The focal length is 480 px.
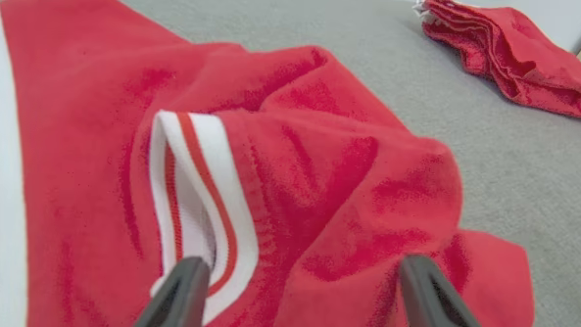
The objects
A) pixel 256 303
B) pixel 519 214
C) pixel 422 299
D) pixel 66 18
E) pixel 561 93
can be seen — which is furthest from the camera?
pixel 561 93

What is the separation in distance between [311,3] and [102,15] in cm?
27.9

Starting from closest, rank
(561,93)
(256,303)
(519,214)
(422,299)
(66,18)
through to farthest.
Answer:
1. (422,299)
2. (256,303)
3. (66,18)
4. (519,214)
5. (561,93)

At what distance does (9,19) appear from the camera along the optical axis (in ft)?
0.593

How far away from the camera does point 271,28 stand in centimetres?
36.0

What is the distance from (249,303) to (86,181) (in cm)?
6.3

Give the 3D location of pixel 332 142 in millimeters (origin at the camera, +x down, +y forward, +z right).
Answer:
(-5, 132, 11)

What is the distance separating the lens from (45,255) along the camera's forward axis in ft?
0.416

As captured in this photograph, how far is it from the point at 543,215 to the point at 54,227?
0.270 metres

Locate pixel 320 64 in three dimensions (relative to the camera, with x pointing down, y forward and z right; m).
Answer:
(-0.032, 0.165, 0.010)

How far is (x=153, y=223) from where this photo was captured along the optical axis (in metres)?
0.138

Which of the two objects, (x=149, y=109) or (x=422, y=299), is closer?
(x=422, y=299)

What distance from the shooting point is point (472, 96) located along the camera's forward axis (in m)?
0.384

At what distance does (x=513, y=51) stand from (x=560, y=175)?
0.115 metres

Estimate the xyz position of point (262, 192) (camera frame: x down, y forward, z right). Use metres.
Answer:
(0.008, 0.129, -0.008)

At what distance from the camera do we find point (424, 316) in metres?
0.085

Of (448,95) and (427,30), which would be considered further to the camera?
(427,30)

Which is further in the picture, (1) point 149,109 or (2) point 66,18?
(2) point 66,18

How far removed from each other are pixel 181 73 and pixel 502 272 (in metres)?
0.123

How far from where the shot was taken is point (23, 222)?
0.130m

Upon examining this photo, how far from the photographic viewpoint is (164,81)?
0.555ft

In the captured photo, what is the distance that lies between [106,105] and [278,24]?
23.4cm

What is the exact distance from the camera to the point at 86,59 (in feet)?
0.576
